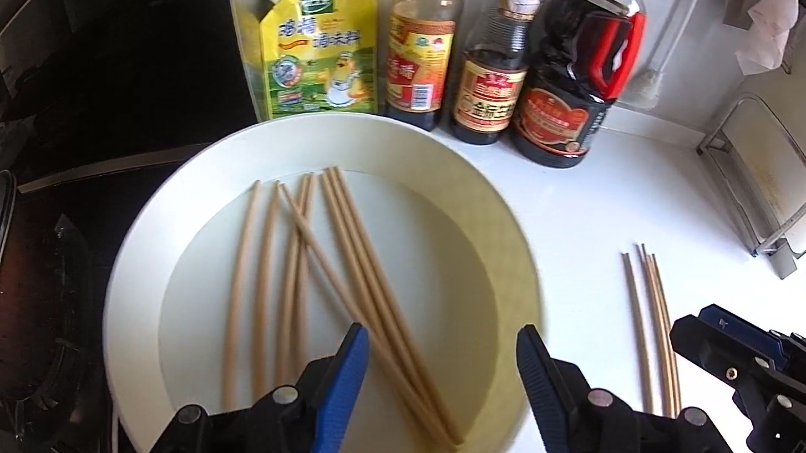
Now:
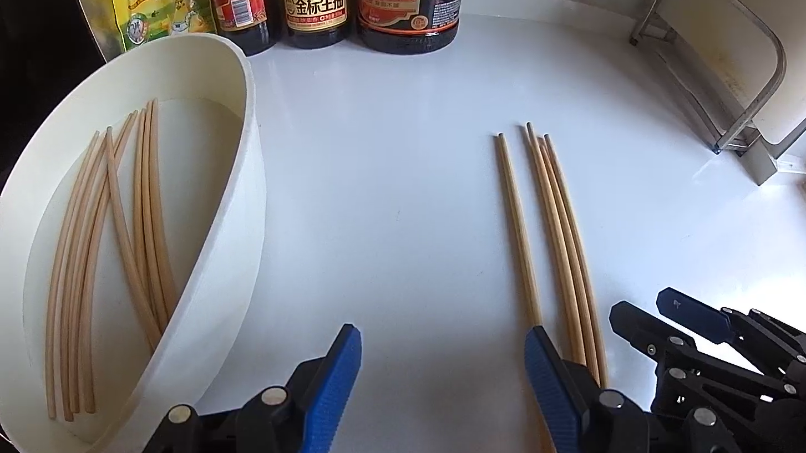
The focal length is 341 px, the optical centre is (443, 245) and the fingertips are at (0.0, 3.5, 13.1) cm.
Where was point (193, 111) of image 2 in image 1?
[393, 192]
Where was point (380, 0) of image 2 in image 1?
[548, 123]
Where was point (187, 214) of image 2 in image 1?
[421, 295]
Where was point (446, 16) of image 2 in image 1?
[588, 142]
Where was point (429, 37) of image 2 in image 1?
[572, 158]
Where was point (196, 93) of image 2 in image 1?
[394, 176]
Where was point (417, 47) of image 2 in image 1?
[560, 163]
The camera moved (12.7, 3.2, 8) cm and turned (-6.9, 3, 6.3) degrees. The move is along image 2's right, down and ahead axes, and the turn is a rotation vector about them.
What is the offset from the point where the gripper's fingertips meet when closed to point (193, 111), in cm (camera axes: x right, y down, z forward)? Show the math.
In image 1: (393, 192)
Lens distortion: too large to triangulate
Depth by eye ≈ 19.1 cm
Right of the camera ≈ -18.9 cm
Down from the camera ≈ -10.1 cm
Offset = (right, down, depth) − fingertips = (-18.9, -10.1, 19.1) − (0.0, 3.5, 13.1) = (-18.9, -13.6, 6.0) cm
Between the fingers? no
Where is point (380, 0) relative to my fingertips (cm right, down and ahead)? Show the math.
In image 1: (548, 123)
Lens distortion: too large to triangulate
Depth by eye ≈ 22.7 cm
Right of the camera ≈ -5.2 cm
Down from the camera ≈ -20.4 cm
Offset = (right, down, depth) − fingertips = (-5.2, -20.4, 22.7) − (0.0, 3.5, 13.1) = (-5.2, -23.9, 9.6) cm
Between the fingers? no
